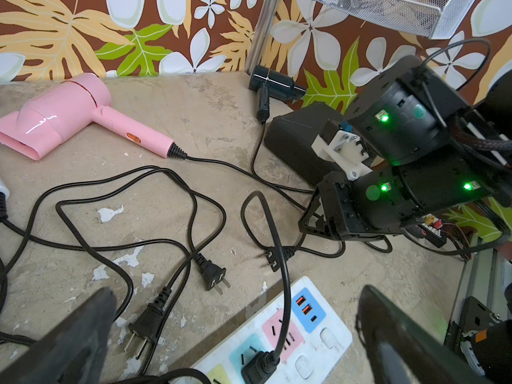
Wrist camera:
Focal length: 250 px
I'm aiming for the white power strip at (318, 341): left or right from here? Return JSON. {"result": "right"}
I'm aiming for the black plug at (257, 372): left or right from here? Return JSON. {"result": "right"}
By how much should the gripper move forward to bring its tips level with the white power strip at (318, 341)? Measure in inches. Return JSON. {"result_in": 3.5}
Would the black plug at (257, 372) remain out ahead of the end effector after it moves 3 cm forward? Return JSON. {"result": true}
